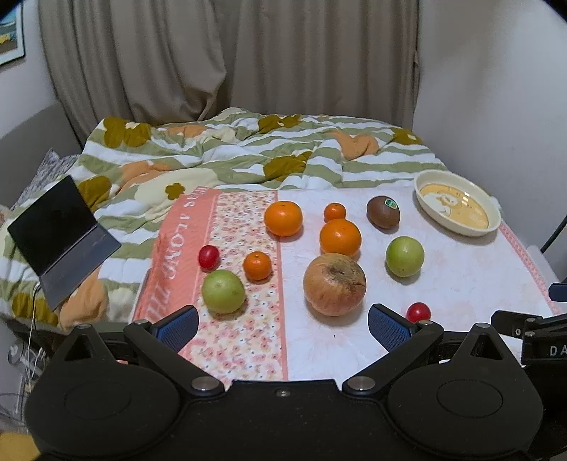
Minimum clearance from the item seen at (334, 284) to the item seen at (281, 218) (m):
0.09 m
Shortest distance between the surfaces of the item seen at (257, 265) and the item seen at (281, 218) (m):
0.05 m
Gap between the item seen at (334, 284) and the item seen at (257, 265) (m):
0.06 m
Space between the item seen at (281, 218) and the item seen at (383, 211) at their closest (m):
0.11 m
